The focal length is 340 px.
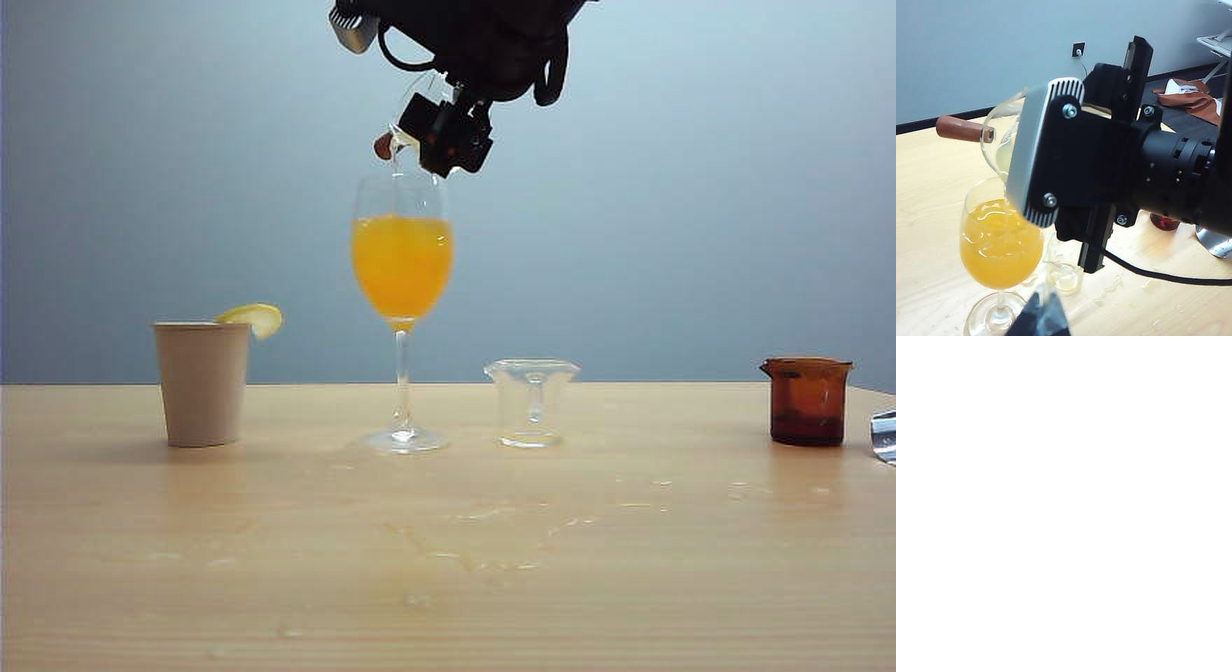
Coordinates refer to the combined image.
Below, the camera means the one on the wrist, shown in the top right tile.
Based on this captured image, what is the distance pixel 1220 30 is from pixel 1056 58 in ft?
5.67

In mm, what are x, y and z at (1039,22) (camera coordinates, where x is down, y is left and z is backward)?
(-863, 143, -2056)

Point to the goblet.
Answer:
(1000, 245)

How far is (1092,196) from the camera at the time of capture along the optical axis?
19.3cm

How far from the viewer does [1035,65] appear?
2.24m

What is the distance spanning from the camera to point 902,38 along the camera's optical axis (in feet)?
5.52

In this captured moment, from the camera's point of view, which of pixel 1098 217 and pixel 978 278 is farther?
pixel 978 278

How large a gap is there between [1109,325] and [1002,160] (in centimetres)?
27.4

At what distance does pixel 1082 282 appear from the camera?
1.544ft

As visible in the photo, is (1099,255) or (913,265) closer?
(1099,255)

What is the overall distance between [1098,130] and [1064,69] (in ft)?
7.59

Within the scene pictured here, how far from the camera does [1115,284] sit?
47.3 cm

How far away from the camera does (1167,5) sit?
2.55 meters

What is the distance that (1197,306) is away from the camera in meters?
0.46

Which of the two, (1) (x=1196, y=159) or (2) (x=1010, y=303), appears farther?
(2) (x=1010, y=303)

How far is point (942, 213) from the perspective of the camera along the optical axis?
54.0 centimetres

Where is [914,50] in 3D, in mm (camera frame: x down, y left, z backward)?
(-583, 740, -1747)

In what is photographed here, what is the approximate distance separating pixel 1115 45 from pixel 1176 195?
8.232ft
